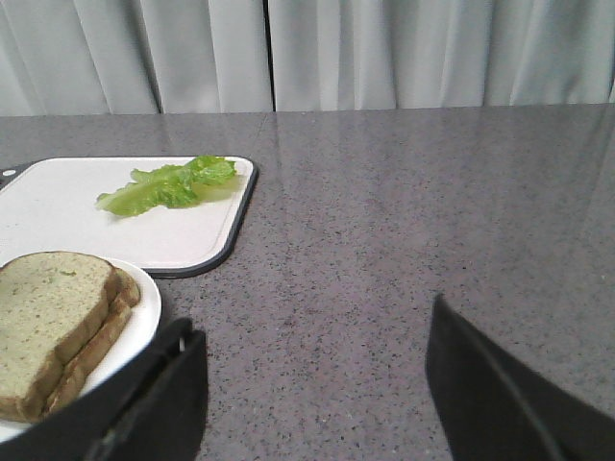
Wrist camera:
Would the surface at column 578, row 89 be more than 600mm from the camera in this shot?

Yes

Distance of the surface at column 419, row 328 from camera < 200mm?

No

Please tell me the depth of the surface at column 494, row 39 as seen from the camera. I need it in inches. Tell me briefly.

Measured from the camera, the surface at column 494, row 39 is 28.5in away.

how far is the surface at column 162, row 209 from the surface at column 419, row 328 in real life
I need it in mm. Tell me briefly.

From the surface at column 419, row 328 to the surface at column 162, row 209 it is 311mm.

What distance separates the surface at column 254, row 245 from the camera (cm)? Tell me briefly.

From where the picture was taken, the surface at column 254, row 245 is about 47.6cm away.

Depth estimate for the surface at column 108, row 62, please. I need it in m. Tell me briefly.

The distance between the lens and the surface at column 108, row 62 is 0.766m.

